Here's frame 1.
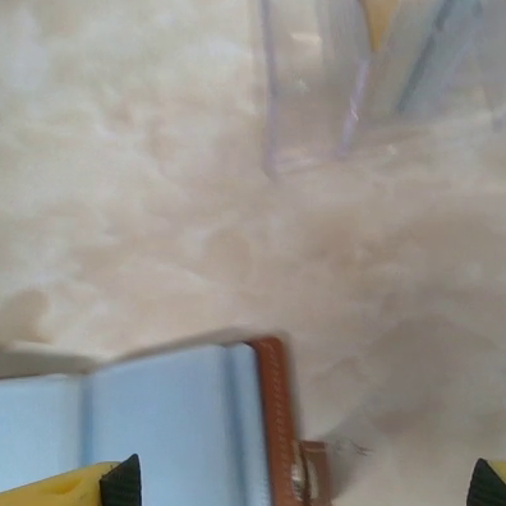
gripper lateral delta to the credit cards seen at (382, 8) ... Right by 0.024m.
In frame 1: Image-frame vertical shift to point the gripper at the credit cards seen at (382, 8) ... Up.
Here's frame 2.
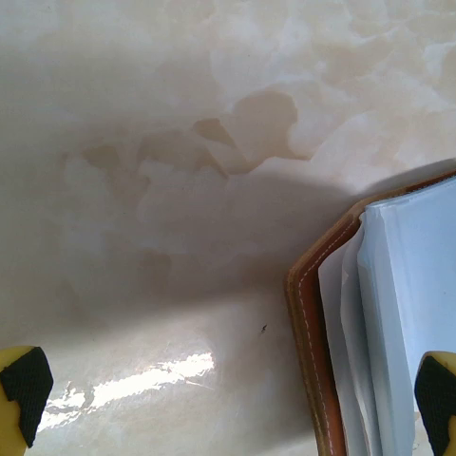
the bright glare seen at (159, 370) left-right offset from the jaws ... Left by 0.025m.
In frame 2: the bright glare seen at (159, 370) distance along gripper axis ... 0.024m.
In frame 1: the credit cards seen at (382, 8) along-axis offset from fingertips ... 0.100m.
